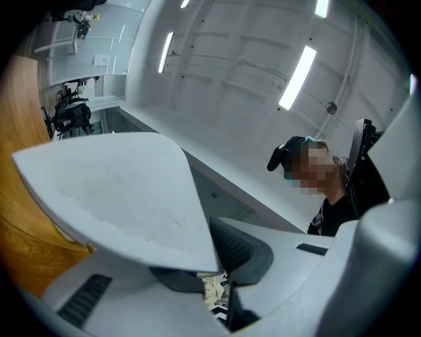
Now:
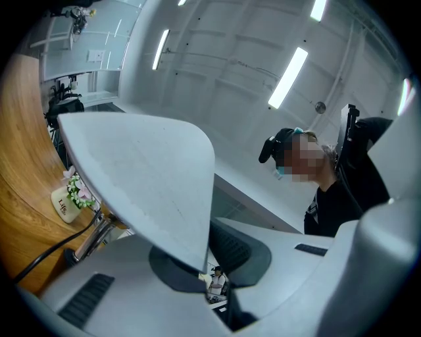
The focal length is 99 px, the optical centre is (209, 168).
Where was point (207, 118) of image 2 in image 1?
[215, 121]
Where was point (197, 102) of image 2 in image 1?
[204, 104]
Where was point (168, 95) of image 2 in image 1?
[175, 98]
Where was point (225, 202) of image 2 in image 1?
[233, 206]
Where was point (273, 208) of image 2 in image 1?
[284, 213]
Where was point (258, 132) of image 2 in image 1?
[268, 134]
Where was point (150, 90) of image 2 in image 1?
[157, 93]
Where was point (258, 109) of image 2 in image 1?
[268, 110]
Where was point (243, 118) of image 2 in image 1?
[251, 120]
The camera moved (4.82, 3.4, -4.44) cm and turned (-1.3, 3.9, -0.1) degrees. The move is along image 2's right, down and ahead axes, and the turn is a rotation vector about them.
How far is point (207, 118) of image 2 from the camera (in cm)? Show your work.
Match in image 1: (215, 121)
Lens distortion: small
Without the rotation = (215, 121) rotated by (1.3, -3.9, 0.1) degrees = (208, 118)
Disparity in x = 208 - 207 = 1 px, too small to triangulate
Estimated depth ≈ 262.7 cm
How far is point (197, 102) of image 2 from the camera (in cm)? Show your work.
Match in image 1: (204, 104)
Lens distortion: too large to triangulate
Estimated depth ≈ 252.9 cm
